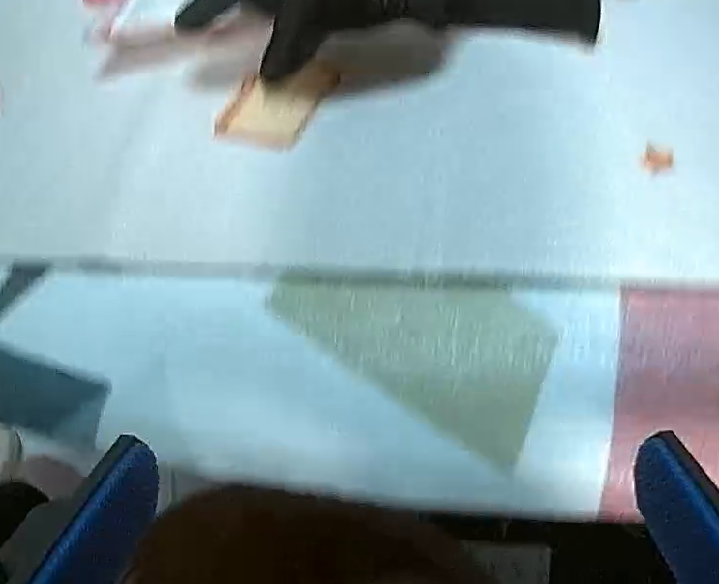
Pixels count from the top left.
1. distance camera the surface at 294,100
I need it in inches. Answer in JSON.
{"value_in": 8.5}
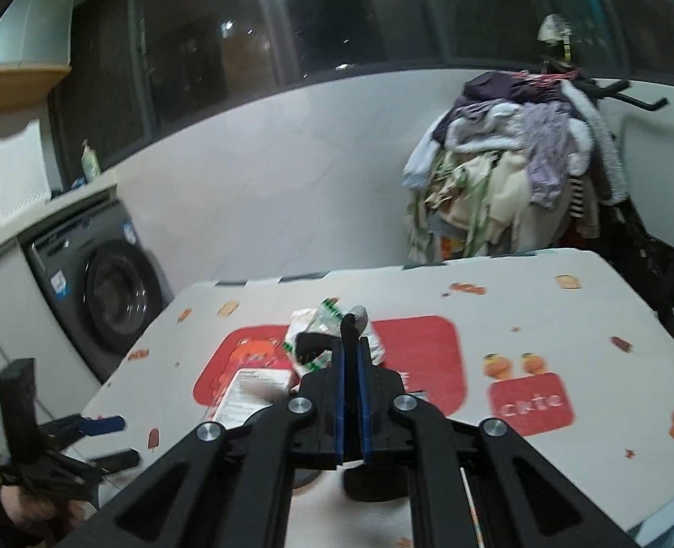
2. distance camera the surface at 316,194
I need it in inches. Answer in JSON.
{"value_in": 45.6}
